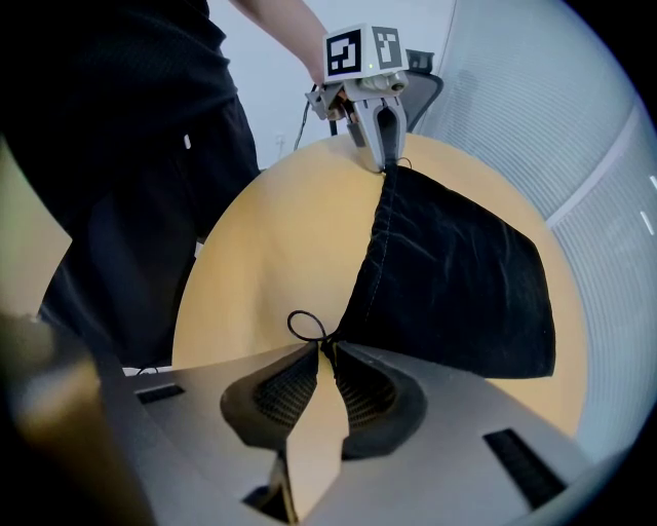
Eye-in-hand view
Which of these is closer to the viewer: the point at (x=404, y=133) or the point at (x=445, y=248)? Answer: The point at (x=445, y=248)
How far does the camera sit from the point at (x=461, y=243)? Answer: 15.2 cm
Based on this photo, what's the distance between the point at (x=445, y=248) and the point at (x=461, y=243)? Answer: 3.2 cm
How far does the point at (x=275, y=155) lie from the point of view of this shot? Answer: 122.3 cm
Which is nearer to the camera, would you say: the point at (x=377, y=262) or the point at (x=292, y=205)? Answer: The point at (x=377, y=262)
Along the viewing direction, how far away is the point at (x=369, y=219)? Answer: 16.6 cm
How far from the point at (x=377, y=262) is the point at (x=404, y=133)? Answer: 22.9 cm
